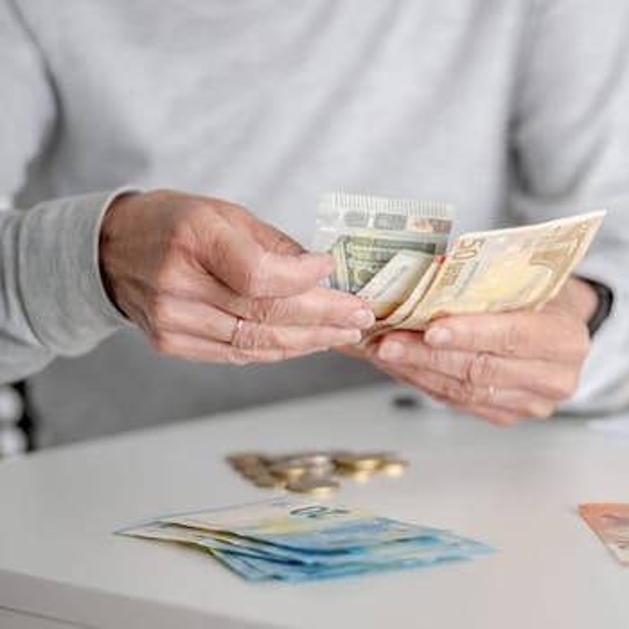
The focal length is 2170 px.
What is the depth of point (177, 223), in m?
1.011
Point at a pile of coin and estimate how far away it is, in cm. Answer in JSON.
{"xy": [313, 469], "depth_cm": 110.0}
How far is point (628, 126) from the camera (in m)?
1.408
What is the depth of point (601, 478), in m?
1.107
